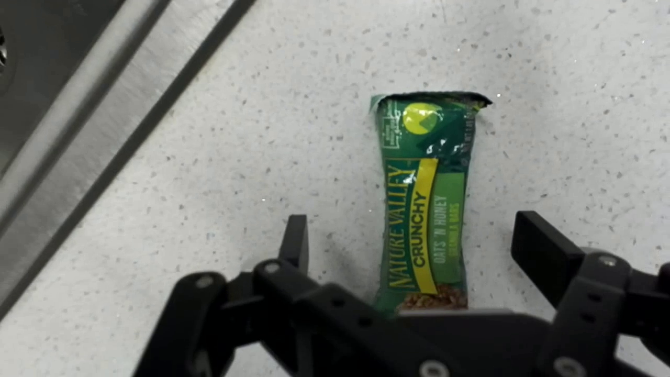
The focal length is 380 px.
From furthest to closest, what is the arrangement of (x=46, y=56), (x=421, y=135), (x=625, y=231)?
(x=46, y=56) > (x=625, y=231) > (x=421, y=135)

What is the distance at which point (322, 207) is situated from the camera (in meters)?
0.202

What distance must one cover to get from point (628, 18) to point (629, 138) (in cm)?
5.3

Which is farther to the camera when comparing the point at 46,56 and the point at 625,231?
the point at 46,56

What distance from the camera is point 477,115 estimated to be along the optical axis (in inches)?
7.23

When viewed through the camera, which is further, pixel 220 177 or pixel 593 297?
pixel 220 177

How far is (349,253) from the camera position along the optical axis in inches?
8.15

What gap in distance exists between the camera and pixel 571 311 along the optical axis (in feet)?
0.274

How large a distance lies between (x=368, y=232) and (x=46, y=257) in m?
0.191

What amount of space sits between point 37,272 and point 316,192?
17.9cm

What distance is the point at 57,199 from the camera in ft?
0.701

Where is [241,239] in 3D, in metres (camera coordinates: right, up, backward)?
(-0.054, -0.030, -0.211)

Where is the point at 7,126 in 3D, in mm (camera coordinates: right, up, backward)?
(-305, 53, -352)

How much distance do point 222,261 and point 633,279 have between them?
0.184 m

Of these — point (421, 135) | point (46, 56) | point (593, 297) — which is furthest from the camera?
point (46, 56)

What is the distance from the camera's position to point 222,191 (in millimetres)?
206

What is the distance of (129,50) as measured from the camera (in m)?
0.191

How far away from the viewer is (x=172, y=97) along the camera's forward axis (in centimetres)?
19.5

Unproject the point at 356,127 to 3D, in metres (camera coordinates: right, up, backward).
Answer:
(0.009, 0.028, -0.191)

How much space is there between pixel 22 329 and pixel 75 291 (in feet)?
0.164

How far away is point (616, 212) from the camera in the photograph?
0.616ft

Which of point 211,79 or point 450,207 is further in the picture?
point 211,79

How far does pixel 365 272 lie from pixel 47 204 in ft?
0.597
